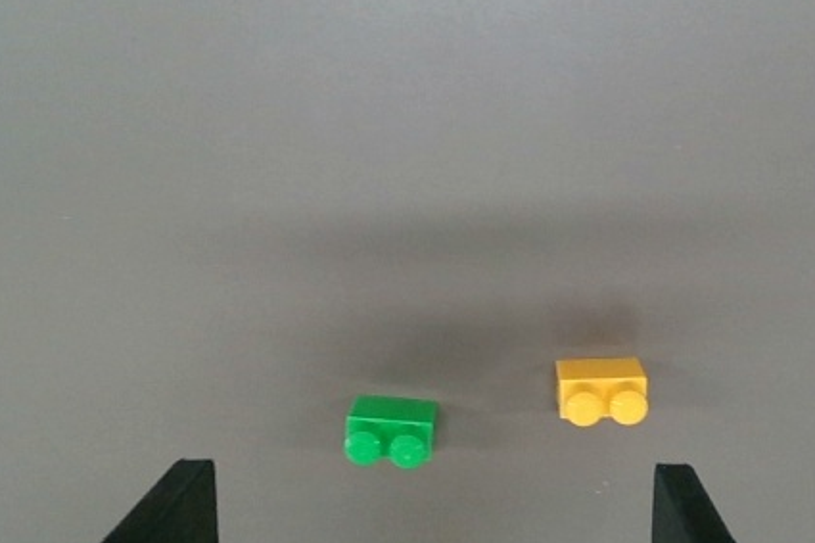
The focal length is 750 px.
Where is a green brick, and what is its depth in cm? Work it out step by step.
Location: (388, 426)
Endpoints: (345, 428), (431, 436)
Span in the image = √((431 − 345)² + (436 − 428)²) = 86 px
True span ≈ 6.2 cm
Depth = focal length × true span ÷ span in the image = 750 × 6.2 ÷ 86 = 54.1 cm
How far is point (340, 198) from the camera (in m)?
0.55
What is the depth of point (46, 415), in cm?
57.9
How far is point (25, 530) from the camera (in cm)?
59.8
